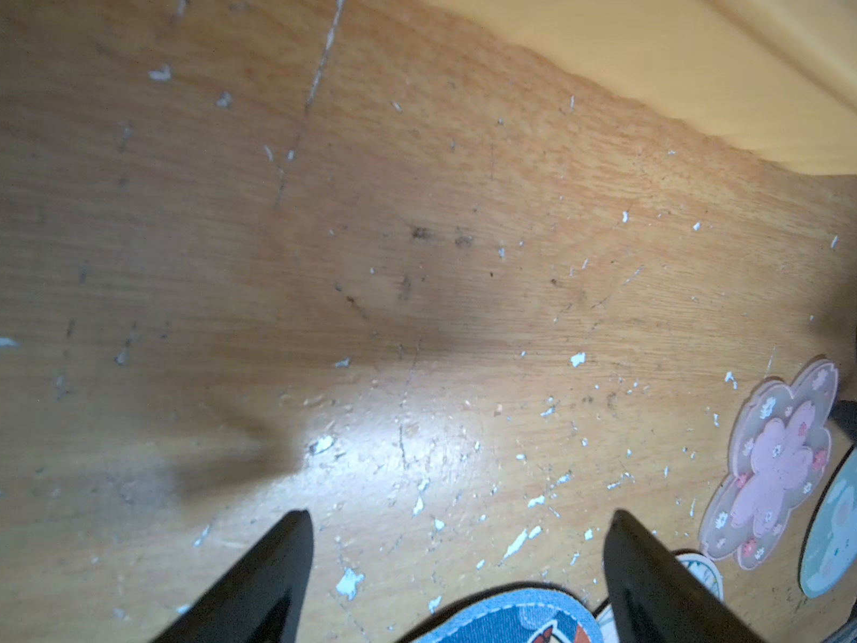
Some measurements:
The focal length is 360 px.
1. Relative to the gripper, how far over to the left or right is the pink blossom coaster at (779, 449)? Don't use digits.
Twenty-four centimetres right
2. Forward distance along the tool axis, fingertips to the pink blossom coaster at (779, 449)? Don't use digits.
Thirteen centimetres
